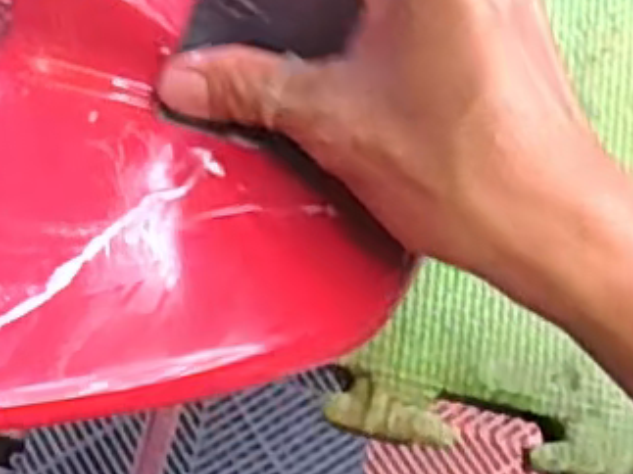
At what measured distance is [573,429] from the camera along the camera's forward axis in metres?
0.44

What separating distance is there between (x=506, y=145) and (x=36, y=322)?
139 millimetres

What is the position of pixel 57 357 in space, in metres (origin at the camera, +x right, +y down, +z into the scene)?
(-0.070, 0.033, 0.299)

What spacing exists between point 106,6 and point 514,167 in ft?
0.44

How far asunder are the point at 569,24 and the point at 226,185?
193 mm

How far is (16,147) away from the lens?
1.098 ft

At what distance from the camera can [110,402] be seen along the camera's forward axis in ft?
1.03

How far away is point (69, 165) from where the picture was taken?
339mm

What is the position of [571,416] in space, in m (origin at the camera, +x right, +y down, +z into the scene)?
(0.090, 0.065, 0.444)

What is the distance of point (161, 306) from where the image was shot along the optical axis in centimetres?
32.8

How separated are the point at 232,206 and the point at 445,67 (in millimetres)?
81

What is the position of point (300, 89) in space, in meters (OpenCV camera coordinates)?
(-0.006, -0.046, 0.350)

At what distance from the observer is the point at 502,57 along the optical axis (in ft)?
1.07

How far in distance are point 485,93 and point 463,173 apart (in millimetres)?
23

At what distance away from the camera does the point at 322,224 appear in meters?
0.37

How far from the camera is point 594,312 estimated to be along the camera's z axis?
0.33 metres

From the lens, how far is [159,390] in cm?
32.4
